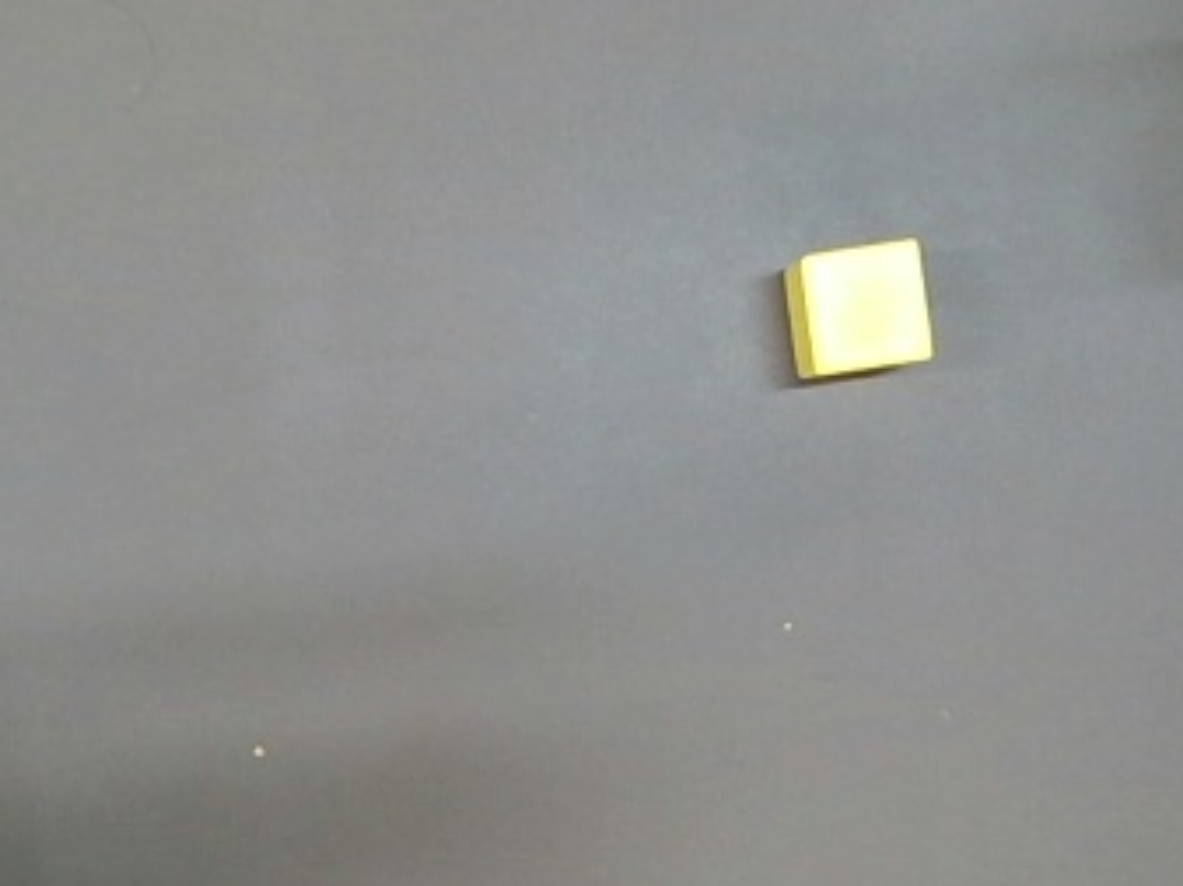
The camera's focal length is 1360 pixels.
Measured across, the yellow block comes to 60 mm.
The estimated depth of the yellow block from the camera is 552 mm.
